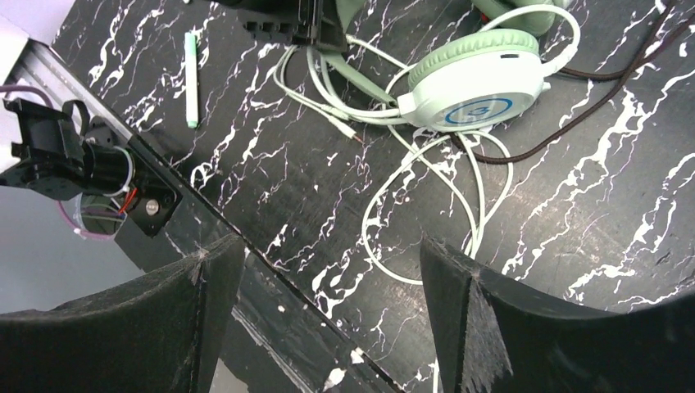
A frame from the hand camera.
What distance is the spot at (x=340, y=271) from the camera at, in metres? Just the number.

0.36

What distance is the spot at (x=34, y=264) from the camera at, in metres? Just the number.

0.52

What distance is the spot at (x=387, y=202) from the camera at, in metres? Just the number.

0.35

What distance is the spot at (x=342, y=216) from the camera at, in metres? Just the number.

0.37

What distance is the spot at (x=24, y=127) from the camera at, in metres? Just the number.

0.34

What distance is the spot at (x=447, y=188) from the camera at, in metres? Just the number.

0.34

